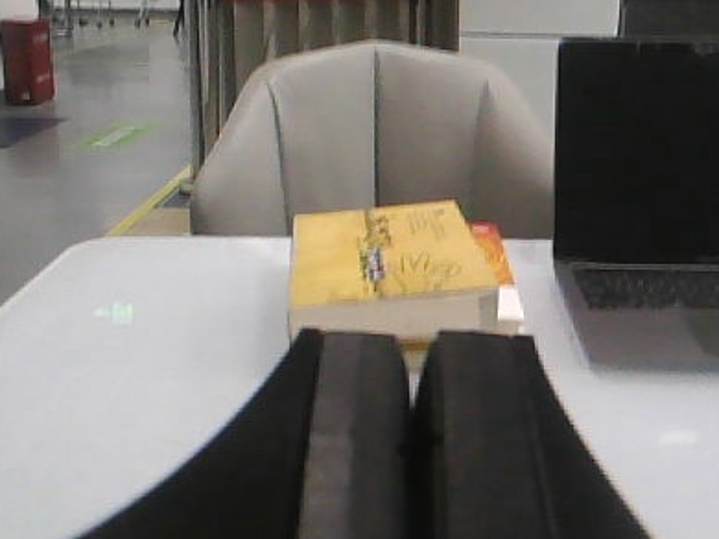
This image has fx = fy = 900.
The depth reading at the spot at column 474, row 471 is 8.6 centimeters.
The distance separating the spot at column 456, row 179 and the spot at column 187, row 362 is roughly 59.4 centimeters.
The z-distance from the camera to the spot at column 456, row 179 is 118.0 centimeters.
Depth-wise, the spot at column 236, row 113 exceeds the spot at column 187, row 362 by 47.5 centimeters.
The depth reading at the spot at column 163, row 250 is 90.6 centimeters.
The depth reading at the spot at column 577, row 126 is 80.9 centimeters.
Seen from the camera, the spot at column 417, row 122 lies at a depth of 118.8 centimeters.
